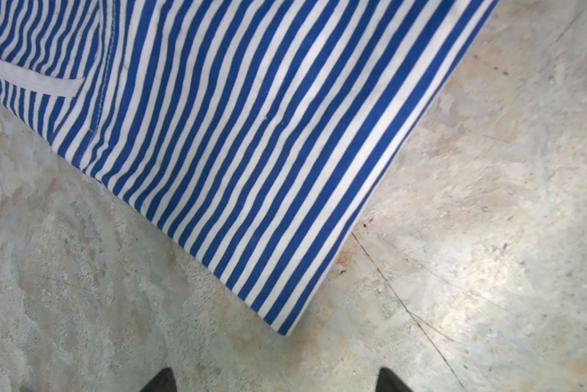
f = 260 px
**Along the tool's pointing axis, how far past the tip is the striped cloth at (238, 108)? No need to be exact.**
roughly 10cm

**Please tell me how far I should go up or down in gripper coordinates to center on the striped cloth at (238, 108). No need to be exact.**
8cm up

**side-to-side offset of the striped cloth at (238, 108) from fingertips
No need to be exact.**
2cm left

